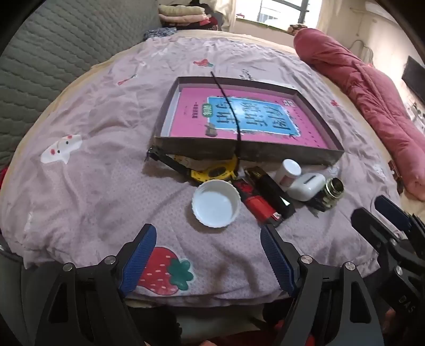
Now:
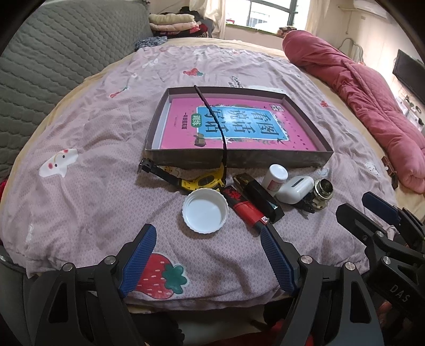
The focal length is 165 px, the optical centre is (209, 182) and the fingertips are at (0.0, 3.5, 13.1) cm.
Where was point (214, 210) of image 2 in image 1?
[225, 203]
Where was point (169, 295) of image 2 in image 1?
[174, 291]
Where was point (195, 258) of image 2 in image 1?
[203, 253]
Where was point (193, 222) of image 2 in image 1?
[203, 215]
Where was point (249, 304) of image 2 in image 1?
[254, 302]
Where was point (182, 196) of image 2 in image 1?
[191, 187]
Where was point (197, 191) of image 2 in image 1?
[209, 182]
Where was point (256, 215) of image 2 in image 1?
[268, 210]
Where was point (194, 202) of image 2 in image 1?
[204, 193]
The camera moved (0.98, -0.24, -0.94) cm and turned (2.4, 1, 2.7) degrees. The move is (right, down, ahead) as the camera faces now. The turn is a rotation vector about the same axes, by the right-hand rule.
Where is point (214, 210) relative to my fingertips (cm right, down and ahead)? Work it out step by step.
Match in image 1: (225, 203)
Lens distortion: small
Without the rotation = (225, 203) rotated by (-2.4, -1, -2.7) degrees = (223, 209)
Disparity in x = 223 - 214 = 9 px, too small to triangulate
Estimated depth ≈ 18.3 cm
Right of the camera = (x - centre x) · depth / focal length = (214 - 209) · 18.3 / 165 = 0.6 cm
Down from the camera = (y - centre y) · depth / focal length = (210 - 182) · 18.3 / 165 = 3.1 cm
From the fingertips = (right, down, depth) - fingertips = (0.6, 3.1, 18.3) - (0.0, 3.5, 13.1) = (0.6, -0.4, 5.2) cm
Between the fingers? no
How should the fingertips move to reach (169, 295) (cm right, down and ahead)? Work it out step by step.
Match in image 1: (174, 291)
Lens distortion: too large to triangulate
Estimated depth ≈ 14.6 cm
Right of the camera ≈ -4.4 cm
Down from the camera ≈ 12.3 cm
From the fingertips = (right, down, depth) - fingertips = (-4.4, 12.3, 14.6) - (0.0, 3.5, 13.1) = (-4.4, 8.8, 1.5) cm
Between the fingers? no
